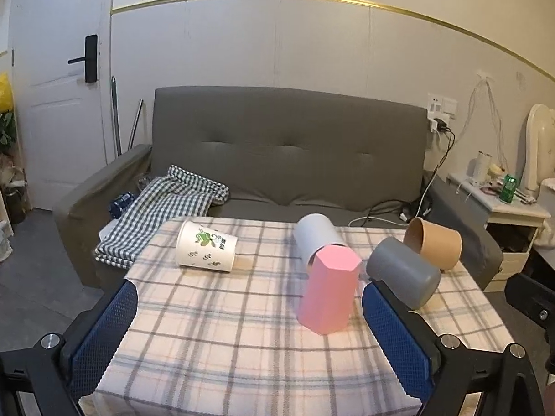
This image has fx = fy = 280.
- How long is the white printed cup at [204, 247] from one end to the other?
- approx. 8.4 cm
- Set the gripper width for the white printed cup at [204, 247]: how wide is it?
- approx. 5.9 cm
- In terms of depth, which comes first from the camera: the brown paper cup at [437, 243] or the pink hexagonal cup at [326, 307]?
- the pink hexagonal cup
